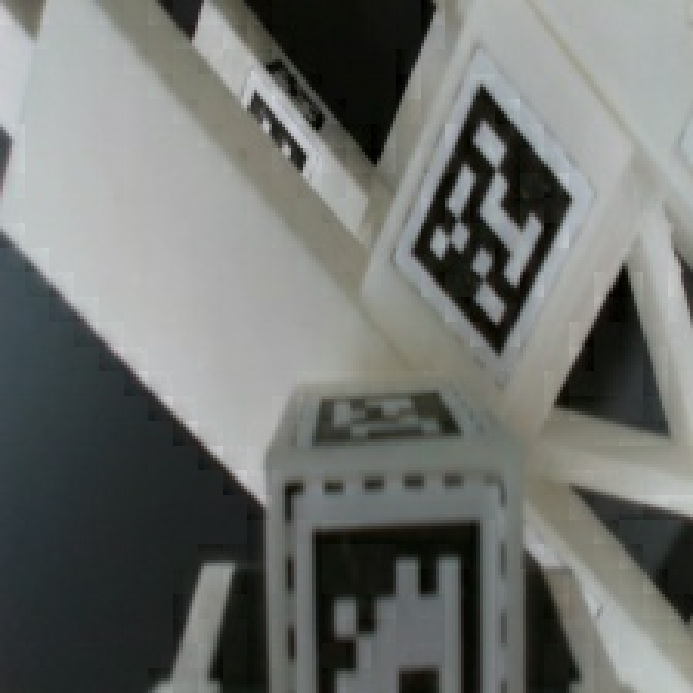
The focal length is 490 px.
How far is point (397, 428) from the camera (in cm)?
6.1
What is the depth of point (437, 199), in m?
0.08
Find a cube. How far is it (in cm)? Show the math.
Pixel: (394, 521)
Endpoints: (267, 536), (518, 536)
Size in pixels = 518 - 267 = 251 px
True size ≈ 2.9 cm
Distance from the camera = focal length × true size / size in pixels = 490 × 2.9 / 251 = 5.7 cm
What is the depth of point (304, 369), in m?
0.09
